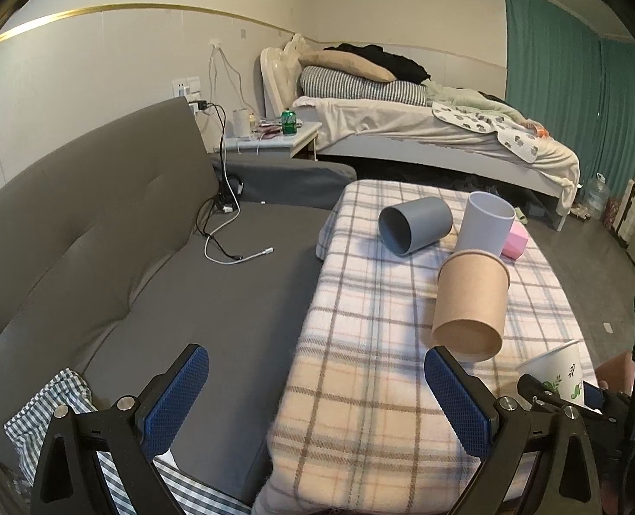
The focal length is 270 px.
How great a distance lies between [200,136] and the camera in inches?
31.99

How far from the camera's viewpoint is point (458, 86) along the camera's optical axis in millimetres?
2142

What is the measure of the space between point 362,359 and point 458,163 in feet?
4.948

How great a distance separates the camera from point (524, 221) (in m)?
1.379

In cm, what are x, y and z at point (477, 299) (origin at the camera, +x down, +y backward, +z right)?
(3.6, -20.4, 14.2)

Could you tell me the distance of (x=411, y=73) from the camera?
1.391m

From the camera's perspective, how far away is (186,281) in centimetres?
63.4

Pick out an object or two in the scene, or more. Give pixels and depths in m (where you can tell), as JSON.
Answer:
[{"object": "bed", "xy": [433, 132], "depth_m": 1.304}, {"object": "white cable", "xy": [269, 250]}, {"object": "grey sofa", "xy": [109, 235], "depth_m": 0.508}, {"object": "dark grey cup", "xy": [414, 231], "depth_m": 0.330}]

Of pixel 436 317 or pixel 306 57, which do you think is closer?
pixel 436 317

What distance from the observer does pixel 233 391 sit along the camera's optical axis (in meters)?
0.415

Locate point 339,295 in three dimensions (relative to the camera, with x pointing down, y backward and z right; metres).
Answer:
(0.045, -0.314, 0.026)

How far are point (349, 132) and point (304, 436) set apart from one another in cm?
153.8

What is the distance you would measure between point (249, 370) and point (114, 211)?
0.511 m

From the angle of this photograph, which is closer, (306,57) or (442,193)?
(442,193)

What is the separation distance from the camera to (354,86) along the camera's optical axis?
4.648 ft

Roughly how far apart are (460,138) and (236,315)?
147.1 cm

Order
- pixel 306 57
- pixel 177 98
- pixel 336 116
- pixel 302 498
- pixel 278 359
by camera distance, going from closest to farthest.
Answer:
pixel 302 498
pixel 278 359
pixel 177 98
pixel 336 116
pixel 306 57

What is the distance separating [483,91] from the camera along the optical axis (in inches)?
81.67
